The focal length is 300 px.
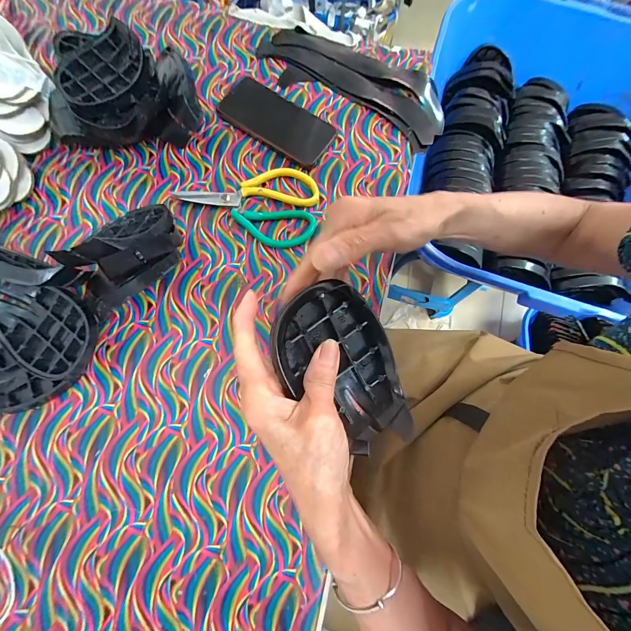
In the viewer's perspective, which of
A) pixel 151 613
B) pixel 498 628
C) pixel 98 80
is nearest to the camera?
pixel 151 613

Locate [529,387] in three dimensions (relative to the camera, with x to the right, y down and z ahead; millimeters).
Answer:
(199, 67, 279)

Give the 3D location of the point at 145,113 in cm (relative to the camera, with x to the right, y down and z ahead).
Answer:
(-21.8, -25.9, 38.6)

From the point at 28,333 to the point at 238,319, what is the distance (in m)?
0.291

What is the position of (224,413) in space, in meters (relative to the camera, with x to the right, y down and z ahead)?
(-0.104, 0.111, 0.342)

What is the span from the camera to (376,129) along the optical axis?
1.443 ft

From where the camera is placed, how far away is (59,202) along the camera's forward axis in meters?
0.401

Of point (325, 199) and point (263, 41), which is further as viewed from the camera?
point (263, 41)

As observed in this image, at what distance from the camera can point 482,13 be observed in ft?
2.028

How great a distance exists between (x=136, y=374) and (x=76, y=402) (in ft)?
0.237

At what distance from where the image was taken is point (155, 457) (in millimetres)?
331

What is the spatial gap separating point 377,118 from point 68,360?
509mm

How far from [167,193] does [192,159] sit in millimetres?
65

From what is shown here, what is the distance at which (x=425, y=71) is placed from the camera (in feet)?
1.518

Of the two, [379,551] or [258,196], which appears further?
[258,196]

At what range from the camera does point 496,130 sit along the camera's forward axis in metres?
0.608

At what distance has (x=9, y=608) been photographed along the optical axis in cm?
29.6

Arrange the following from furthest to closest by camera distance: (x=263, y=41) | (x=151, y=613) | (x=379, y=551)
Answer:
(x=263, y=41) → (x=151, y=613) → (x=379, y=551)

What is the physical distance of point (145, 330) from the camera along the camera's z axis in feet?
1.184

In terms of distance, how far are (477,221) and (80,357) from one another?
434 millimetres

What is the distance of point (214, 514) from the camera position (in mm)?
318

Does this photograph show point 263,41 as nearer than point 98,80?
No

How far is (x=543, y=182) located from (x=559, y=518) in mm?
612
